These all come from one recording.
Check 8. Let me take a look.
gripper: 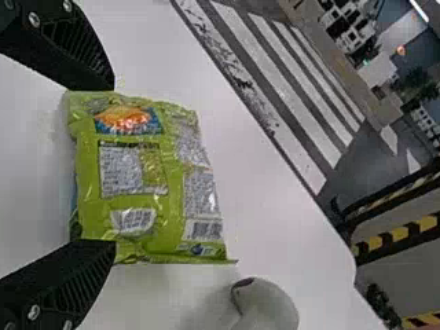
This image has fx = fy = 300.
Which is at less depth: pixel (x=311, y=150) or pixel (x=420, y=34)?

pixel (x=311, y=150)

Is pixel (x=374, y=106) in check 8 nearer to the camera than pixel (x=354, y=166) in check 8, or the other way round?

pixel (x=354, y=166) in check 8

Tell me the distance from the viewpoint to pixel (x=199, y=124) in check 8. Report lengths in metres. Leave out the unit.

0.50

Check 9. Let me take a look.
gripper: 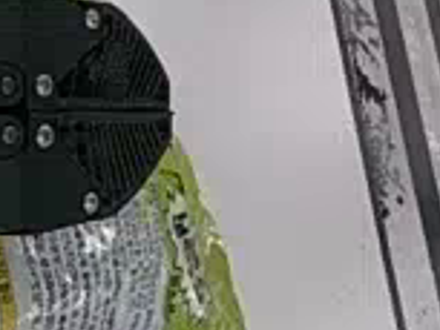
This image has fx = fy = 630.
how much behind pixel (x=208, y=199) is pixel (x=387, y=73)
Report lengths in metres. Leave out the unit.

2.40

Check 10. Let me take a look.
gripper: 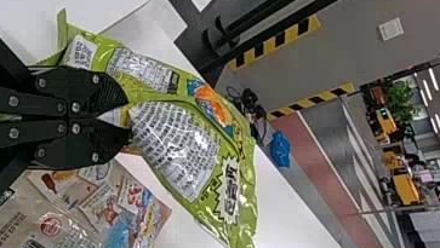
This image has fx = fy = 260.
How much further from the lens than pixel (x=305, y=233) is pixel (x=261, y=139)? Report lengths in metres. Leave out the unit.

1.51

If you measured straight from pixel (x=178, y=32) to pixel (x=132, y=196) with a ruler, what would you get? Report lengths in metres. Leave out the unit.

1.75

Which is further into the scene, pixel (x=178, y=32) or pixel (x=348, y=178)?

pixel (x=348, y=178)

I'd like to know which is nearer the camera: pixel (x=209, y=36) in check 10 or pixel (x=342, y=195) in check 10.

pixel (x=209, y=36) in check 10

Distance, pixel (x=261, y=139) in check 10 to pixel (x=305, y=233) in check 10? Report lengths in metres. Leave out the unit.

1.53

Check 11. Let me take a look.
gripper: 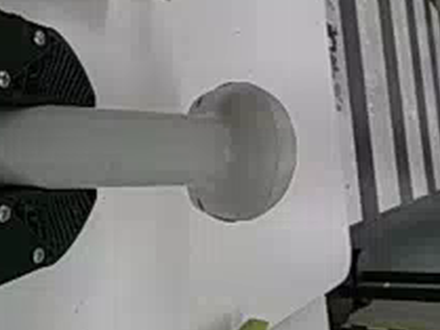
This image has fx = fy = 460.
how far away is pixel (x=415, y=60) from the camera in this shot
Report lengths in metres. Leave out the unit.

4.42

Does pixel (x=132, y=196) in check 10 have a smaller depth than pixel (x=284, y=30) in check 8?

yes

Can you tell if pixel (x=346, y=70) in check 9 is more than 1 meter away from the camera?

yes

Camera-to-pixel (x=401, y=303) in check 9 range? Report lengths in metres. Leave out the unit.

2.31

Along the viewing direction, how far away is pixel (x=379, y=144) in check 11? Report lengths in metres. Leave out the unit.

3.17

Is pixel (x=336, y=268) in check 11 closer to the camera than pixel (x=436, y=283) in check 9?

yes

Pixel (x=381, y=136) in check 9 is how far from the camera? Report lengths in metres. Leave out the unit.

2.53

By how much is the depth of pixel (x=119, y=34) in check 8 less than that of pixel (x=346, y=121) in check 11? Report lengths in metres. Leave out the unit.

2.22

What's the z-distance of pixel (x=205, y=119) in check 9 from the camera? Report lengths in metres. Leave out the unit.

0.38

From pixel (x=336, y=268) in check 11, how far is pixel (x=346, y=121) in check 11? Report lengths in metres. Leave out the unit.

2.28

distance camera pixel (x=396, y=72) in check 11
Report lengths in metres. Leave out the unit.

3.76

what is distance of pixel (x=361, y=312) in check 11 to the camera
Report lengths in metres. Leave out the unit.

2.44

